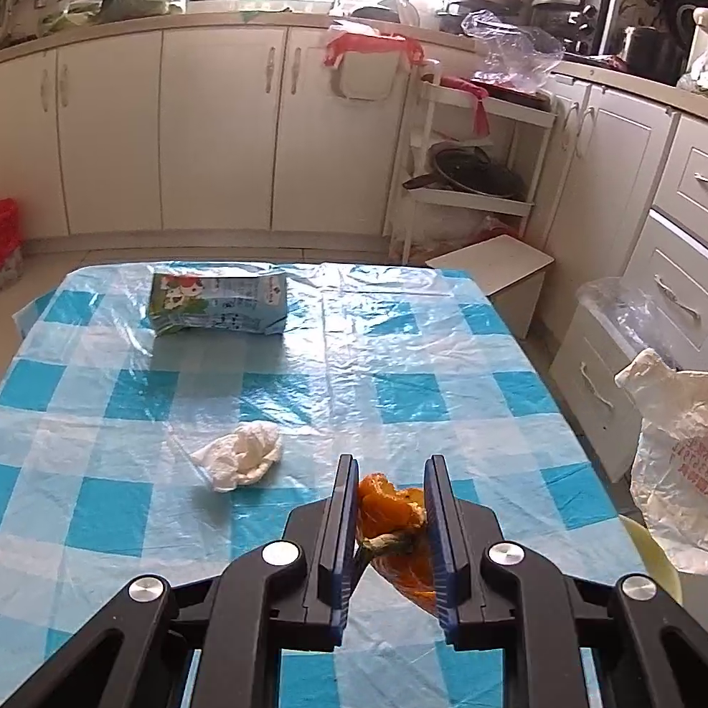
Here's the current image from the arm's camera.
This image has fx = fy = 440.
Relative position in the image: is the white tissue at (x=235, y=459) right or left of the bottom drawer at (x=590, y=359)? left
The white tissue narrower than 3.3 in? (yes/no) Yes.
Would carrying the bottom drawer at (x=590, y=359) to the white tissue move it farther from the camera or closer to the camera? closer
